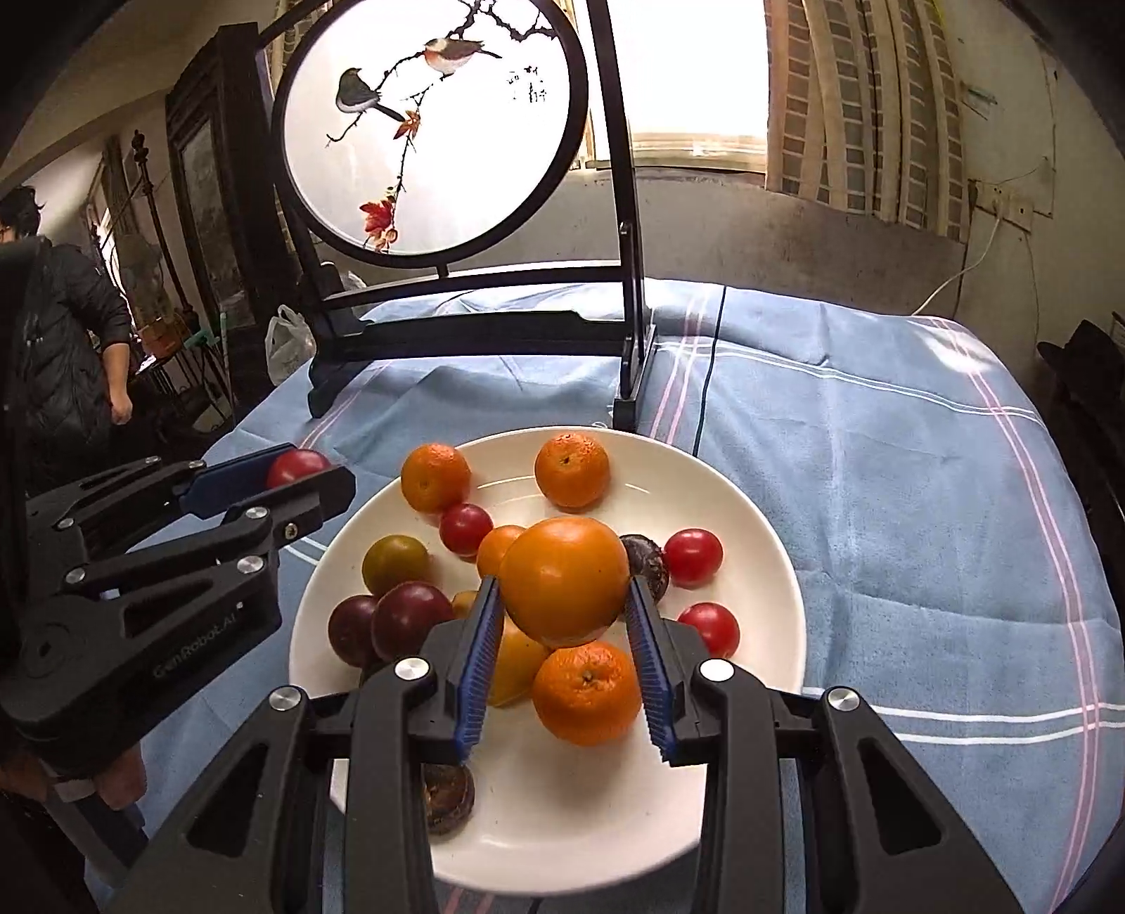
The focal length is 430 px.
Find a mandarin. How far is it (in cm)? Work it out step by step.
Position in the image: (571, 465)
Edge pixels: (534, 471), (609, 471)
Size in pixels = 609 - 534 = 75 px
Actual size ≈ 4.3 cm
Depth = focal length × actual size / size in pixels = 430 × 4.3 / 75 = 24.7 cm
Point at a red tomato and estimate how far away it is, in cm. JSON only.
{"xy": [712, 620], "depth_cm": 17.1}
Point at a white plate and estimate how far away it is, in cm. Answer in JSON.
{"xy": [564, 817], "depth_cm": 14.0}
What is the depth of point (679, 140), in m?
0.710
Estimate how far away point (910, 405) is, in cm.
29.5
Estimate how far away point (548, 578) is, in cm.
10.4
